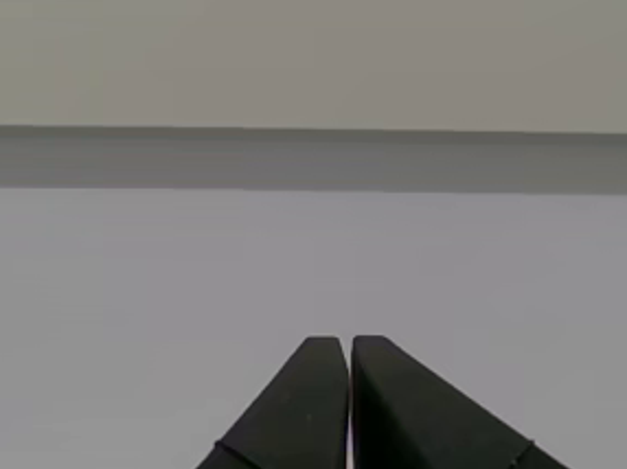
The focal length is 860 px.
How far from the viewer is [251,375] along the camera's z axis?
1.539ft

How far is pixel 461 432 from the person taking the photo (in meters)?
0.077

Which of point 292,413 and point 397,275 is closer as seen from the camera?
point 292,413

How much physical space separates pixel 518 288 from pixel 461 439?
405 mm

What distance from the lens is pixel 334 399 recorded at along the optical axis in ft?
0.277

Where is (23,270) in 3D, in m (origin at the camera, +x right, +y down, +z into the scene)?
(-0.156, 0.020, 0.454)

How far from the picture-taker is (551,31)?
0.386 m

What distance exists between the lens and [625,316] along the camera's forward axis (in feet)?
1.572

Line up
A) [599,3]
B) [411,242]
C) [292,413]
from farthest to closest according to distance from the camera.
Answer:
[411,242] → [599,3] → [292,413]

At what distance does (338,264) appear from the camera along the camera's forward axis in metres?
0.462

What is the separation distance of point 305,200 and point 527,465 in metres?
0.384

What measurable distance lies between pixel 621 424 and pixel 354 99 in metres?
0.248

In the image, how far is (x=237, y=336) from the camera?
46.4 centimetres

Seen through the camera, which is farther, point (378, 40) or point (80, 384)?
point (80, 384)

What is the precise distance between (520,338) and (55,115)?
270 mm

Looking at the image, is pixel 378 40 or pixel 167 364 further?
pixel 167 364

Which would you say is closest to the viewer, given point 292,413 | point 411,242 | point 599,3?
point 292,413

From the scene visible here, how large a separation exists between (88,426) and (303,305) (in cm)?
14.0

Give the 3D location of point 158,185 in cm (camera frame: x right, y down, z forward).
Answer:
(-8.1, -2.6, 44.7)

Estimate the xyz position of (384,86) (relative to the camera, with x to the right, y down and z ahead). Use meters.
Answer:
(0.032, -0.067, 0.395)

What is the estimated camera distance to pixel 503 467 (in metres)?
0.070

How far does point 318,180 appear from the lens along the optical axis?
1.478 ft

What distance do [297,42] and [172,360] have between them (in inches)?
7.44
